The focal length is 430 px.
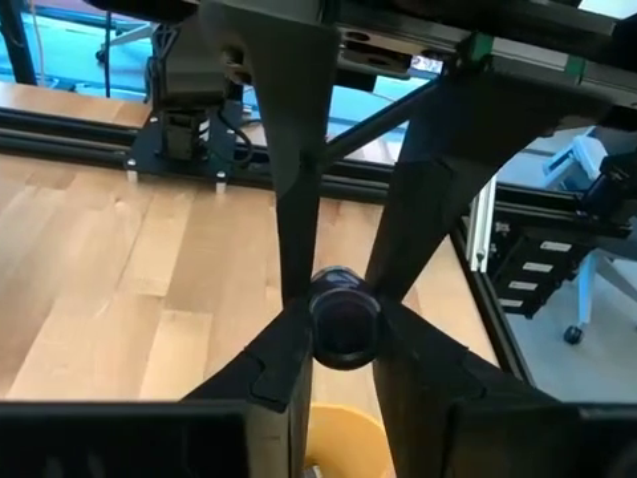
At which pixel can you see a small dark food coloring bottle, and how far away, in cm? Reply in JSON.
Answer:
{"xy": [341, 319], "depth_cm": 9.8}

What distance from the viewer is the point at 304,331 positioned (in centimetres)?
8.3

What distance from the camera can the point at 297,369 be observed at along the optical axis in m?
0.067

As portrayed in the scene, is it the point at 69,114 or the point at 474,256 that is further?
the point at 69,114

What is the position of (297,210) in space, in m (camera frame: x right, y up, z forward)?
(-0.005, 0.007, 0.112)

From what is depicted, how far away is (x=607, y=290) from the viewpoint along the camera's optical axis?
6.219 feet

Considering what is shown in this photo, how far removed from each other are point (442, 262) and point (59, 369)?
1.364ft

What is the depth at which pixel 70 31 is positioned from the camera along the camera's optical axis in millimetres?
2752

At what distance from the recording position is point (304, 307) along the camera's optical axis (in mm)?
97

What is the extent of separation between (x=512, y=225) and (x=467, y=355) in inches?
23.71

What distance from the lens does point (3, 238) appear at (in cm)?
41.5

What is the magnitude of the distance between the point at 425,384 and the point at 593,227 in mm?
675

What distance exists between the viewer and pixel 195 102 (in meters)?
0.472

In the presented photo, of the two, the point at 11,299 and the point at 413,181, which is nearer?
the point at 413,181

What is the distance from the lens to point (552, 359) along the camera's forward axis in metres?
1.535

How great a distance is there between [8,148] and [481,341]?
59.0cm

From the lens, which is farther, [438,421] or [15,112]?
[15,112]

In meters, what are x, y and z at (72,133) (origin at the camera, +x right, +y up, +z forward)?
(-0.318, 0.136, 0.544)
